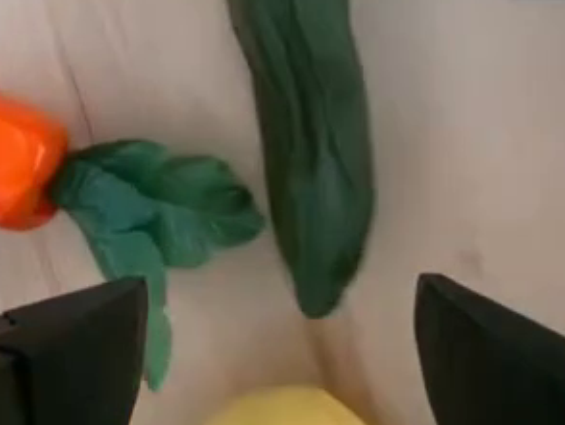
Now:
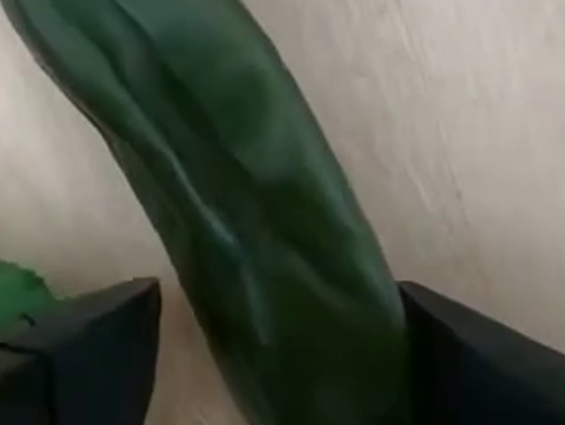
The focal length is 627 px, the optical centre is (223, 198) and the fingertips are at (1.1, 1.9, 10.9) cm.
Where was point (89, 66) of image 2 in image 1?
[280, 59]
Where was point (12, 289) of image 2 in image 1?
[212, 170]
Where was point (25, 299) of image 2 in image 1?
[217, 176]
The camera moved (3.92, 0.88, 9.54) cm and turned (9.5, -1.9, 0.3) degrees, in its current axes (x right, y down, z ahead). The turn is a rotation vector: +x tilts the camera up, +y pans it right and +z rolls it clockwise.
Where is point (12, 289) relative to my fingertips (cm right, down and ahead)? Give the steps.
Same point in image 1: (212, 170)
Lens distortion: small
With the camera's turn undone = (212, 170) rotated by (-9.5, 1.9, -0.3) degrees = (233, 274)
Disparity in x = 233 - 12 = 221 px
Pixels from centre = 233 - 223 = 10 px
Depth = (focal length · move right - pixels from centre · move ahead) / disparity = (627 · 3.92 - 10 · 9.54) / 221 = (2457.84 - 95.4) / 221 = 2362.44 / 221 = 10.7 cm
Right of the camera = (x - centre x) · depth / focal length = (12 - 223) · 10.7 / 627 = -3.6 cm
Down from the camera = (y - centre y) · depth / focal length = (289 - 198) · 10.7 / 627 = 1.6 cm
From the fingertips = (right, down, depth) - fingertips = (-3.6, 1.6, 10.7) - (1.1, 1.9, 10.9) = (-4.7, -0.3, -0.2) cm
Would the fingertips close on that exact spot? maybe
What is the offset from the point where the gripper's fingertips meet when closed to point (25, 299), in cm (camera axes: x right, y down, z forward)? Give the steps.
Same point in image 1: (217, 176)
Lens distortion: small
With the camera's turn undone = (217, 176) rotated by (-9.5, 1.9, -0.3) degrees = (238, 280)
Disparity in x = 238 - 25 = 213 px
Pixels from centre = 238 - 223 = 15 px
Depth = (focal length · move right - pixels from centre · move ahead) / disparity = (627 · 3.92 - 15 · 9.54) / 213 = (2457.84 - 143.1) / 213 = 2314.74 / 213 = 10.9 cm
Right of the camera = (x - centre x) · depth / focal length = (25 - 223) · 10.9 / 627 = -3.4 cm
Down from the camera = (y - centre y) · depth / focal length = (299 - 198) · 10.9 / 627 = 1.8 cm
From the fingertips = (right, down, depth) - fingertips = (-3.4, 1.8, 10.9) - (1.1, 1.9, 10.9) = (-4.5, -0.1, 0.0) cm
Would the fingertips close on that exact spot? maybe
